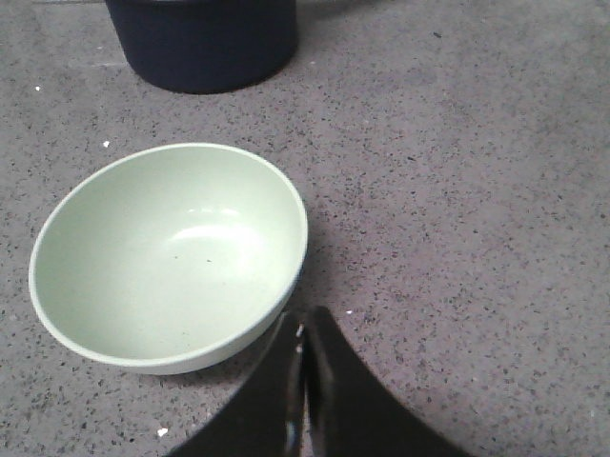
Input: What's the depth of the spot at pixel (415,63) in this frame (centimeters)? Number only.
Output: 41.5
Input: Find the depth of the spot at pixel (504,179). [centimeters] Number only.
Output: 32.2
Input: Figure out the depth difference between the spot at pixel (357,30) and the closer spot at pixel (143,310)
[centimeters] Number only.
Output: 18.5
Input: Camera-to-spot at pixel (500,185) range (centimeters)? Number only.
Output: 31.9
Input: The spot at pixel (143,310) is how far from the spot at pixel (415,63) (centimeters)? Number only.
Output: 30.6
